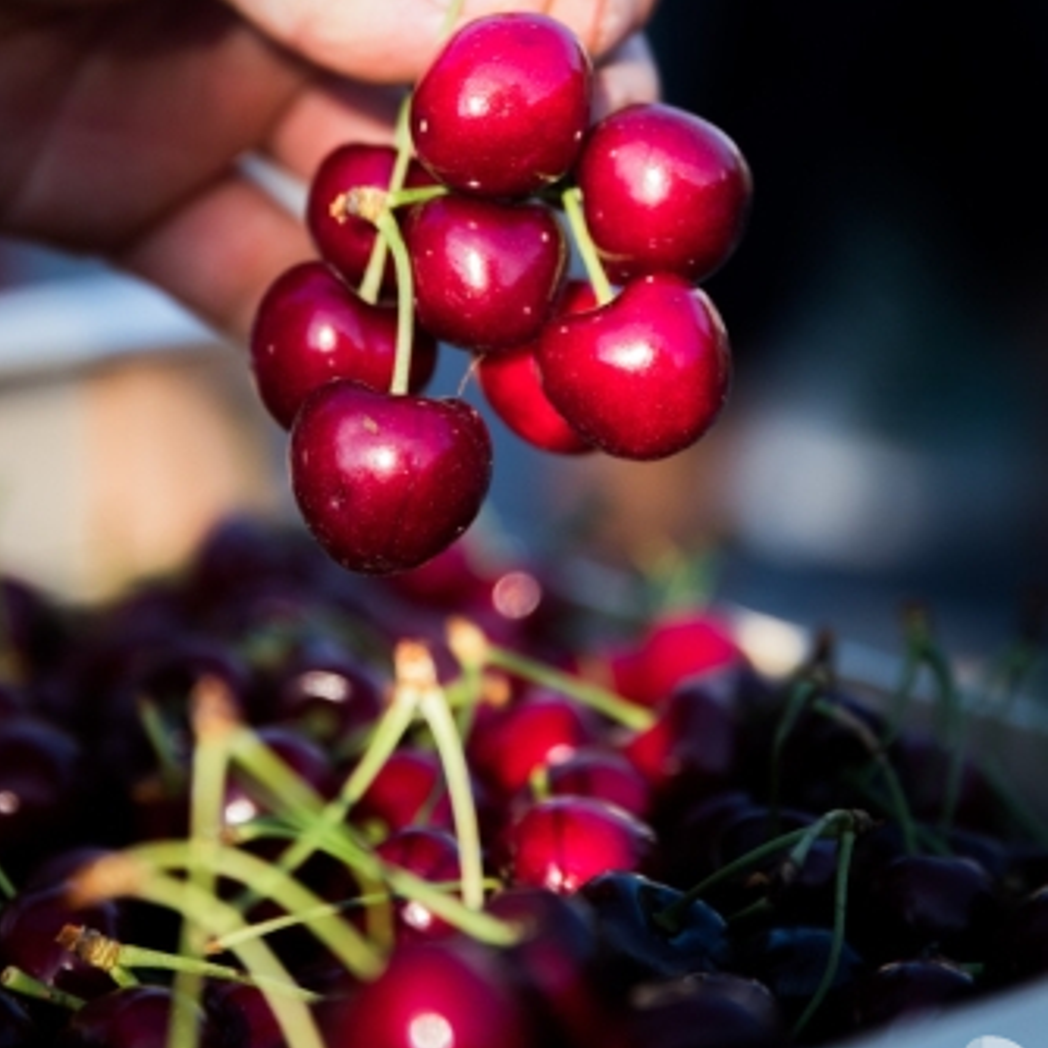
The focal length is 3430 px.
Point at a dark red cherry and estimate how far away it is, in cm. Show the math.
Position in the image: (434, 1027)
Opposite edges: (331, 1030), (528, 1024)
Size in the image = √((528 - 331)² + (1030 - 1024)²) = 197 px
Physical size ≈ 2.2 cm
Depth = focal length × physical size / size in the image = 3430 × 2.2 / 197 = 38.3 cm
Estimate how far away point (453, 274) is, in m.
0.444
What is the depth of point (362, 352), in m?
0.458
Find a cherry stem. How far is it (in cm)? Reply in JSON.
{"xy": [199, 873], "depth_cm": 44.1}
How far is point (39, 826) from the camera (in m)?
0.512
